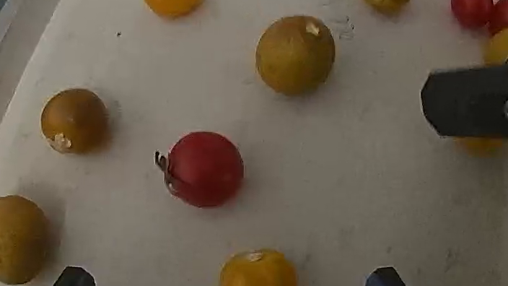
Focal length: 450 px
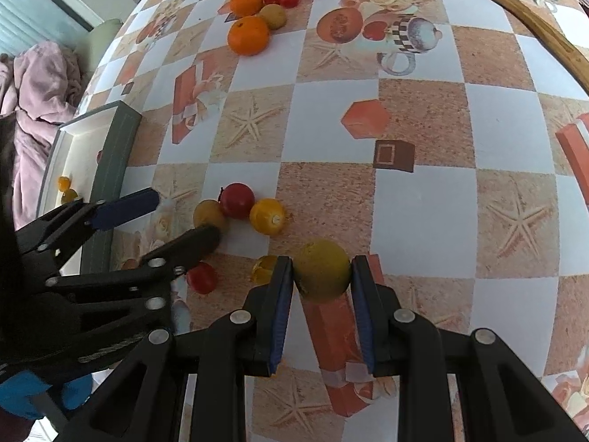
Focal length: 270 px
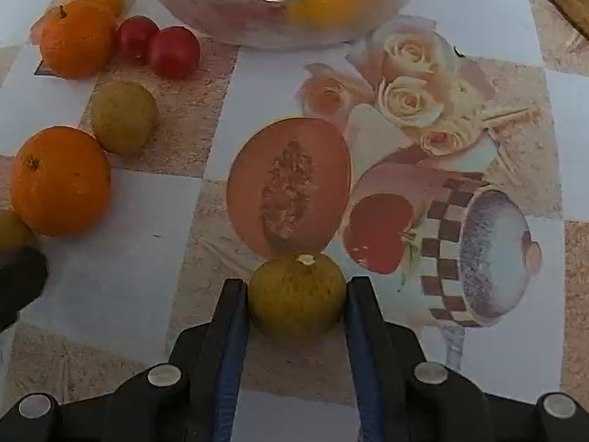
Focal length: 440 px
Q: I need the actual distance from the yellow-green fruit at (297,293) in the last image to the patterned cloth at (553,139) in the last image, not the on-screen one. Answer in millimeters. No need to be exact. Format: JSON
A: {"answer_mm": 113}
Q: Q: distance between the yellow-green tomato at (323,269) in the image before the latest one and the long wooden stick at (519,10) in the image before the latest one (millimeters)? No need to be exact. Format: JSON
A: {"answer_mm": 273}
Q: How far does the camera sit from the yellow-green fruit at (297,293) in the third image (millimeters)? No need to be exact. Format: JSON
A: {"answer_mm": 104}
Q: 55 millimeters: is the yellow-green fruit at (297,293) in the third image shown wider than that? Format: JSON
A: {"answer": false}
